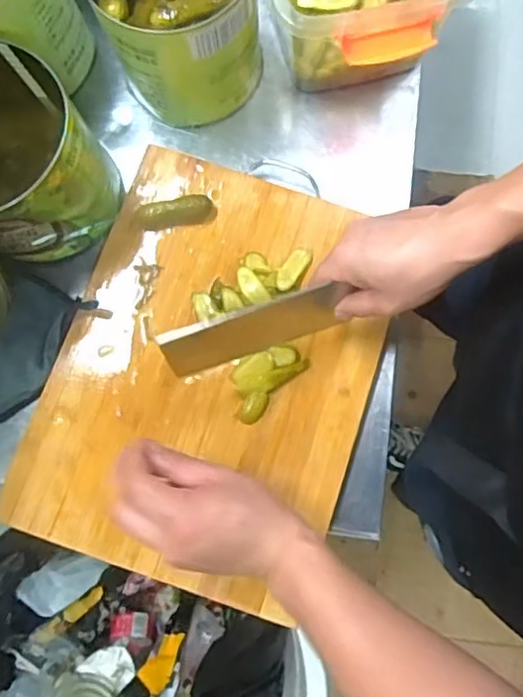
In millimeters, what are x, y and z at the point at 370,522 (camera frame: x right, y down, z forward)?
(107, 165, 625)

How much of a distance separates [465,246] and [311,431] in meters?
0.254

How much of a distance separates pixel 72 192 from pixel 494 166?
1220 mm

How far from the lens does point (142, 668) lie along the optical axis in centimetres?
89.3

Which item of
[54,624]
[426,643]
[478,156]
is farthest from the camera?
[478,156]

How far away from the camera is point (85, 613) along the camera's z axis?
91.7 centimetres

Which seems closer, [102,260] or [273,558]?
[273,558]

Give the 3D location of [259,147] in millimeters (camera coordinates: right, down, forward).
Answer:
(-3, -222, 662)

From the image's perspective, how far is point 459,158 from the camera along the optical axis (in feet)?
4.781

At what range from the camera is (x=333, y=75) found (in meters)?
0.625

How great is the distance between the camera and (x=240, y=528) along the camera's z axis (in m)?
0.466

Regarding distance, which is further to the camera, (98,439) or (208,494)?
(98,439)

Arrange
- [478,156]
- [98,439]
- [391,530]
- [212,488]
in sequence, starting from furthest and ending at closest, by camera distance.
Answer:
[478,156], [391,530], [98,439], [212,488]

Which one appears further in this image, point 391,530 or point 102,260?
point 391,530

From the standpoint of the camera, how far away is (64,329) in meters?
0.631

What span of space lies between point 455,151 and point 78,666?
1274 millimetres

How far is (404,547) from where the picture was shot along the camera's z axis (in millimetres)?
1285

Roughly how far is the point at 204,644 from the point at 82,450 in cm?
45.3

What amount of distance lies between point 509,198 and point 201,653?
76.6cm

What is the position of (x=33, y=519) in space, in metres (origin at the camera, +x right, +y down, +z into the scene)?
(-0.209, 0.154, 0.609)

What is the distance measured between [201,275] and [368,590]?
0.324 meters

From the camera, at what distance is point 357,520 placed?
62.5 centimetres

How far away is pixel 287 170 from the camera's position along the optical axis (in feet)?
2.114
